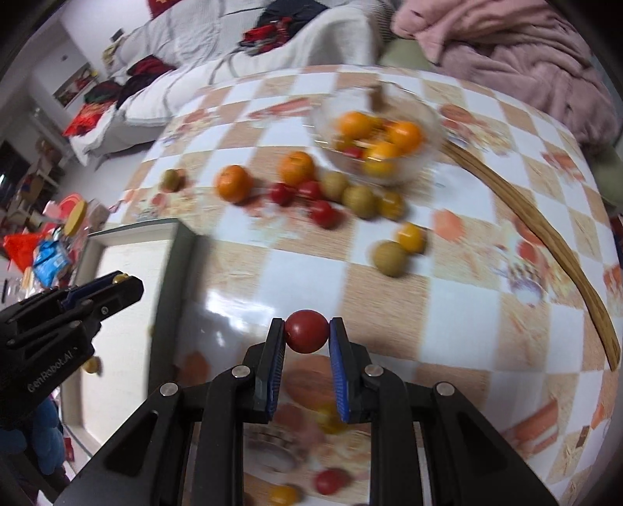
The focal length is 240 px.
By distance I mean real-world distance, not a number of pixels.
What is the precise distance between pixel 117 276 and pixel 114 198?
6.034ft

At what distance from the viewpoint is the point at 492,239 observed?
162mm

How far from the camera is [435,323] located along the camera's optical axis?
15.2 cm

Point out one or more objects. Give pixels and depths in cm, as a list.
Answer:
- bench (447,295): 15.7 cm
- red tomato (306,331): 11.0 cm

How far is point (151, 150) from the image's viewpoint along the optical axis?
0.341 meters

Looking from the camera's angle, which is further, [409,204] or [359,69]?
[359,69]

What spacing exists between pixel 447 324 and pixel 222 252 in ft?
0.655

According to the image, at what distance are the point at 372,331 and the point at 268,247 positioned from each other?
0.110 meters

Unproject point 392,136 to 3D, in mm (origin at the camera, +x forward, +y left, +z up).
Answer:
(190, -81, 121)

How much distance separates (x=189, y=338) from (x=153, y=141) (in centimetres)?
198.2

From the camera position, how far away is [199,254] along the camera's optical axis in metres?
0.220

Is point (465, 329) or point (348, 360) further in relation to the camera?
point (465, 329)

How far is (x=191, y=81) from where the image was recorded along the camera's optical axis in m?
0.731

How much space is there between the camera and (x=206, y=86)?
387 mm

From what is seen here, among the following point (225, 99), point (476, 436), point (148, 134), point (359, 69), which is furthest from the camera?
point (148, 134)

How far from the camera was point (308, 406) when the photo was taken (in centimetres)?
15.0

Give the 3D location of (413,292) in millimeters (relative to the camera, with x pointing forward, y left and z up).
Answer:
(165, -80, -19)

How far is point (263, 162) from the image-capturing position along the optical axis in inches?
9.76
